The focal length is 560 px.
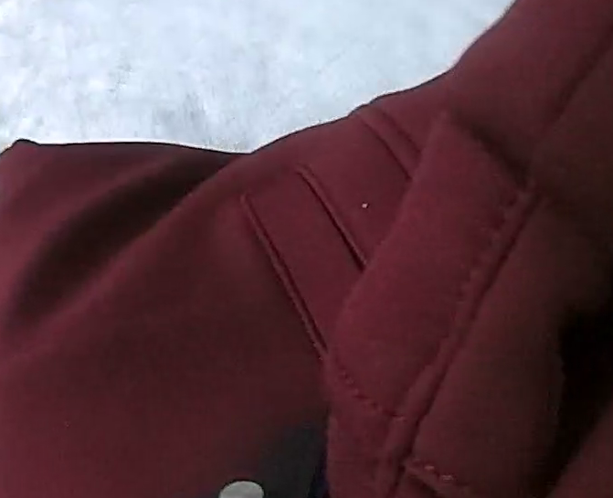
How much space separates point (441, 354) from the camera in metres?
0.068

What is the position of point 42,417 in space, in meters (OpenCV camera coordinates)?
(-0.079, 0.047, 0.146)

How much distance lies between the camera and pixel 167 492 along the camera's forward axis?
129mm

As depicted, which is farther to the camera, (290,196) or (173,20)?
(173,20)

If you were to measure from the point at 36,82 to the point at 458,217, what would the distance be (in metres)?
0.379

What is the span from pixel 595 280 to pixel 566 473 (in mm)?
26

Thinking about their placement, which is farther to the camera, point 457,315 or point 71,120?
point 71,120

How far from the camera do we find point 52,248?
0.592 ft

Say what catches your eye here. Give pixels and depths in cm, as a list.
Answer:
- light grey bed (146, 11): 40.4 cm

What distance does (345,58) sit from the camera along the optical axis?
0.946 feet

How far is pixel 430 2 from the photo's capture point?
316mm

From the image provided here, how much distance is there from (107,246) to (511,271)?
0.506 feet

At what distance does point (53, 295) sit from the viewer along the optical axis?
0.175 meters

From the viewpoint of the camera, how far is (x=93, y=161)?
0.208 meters

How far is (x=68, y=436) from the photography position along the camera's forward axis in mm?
142

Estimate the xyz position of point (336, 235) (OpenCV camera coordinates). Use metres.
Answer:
(0.009, -0.004, 0.168)

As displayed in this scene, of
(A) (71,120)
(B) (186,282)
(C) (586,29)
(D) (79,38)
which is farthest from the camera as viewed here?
(D) (79,38)

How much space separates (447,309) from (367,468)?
0.085ft
